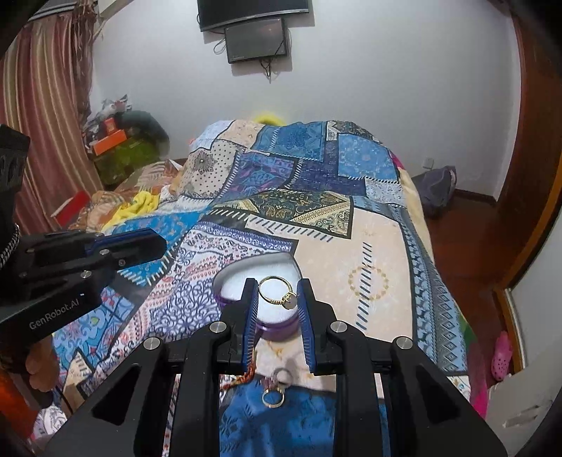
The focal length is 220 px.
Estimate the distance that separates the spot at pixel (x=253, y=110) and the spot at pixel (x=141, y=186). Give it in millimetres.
914 mm.
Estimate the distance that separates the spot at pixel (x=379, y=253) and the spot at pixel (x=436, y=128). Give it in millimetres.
1514 mm.
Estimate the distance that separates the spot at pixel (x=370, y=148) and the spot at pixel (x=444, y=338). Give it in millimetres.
641 mm.
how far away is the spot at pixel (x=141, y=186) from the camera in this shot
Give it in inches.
39.7 in.
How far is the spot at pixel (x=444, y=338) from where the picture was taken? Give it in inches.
6.7 in.
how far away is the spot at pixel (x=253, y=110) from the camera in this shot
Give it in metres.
1.364 m.
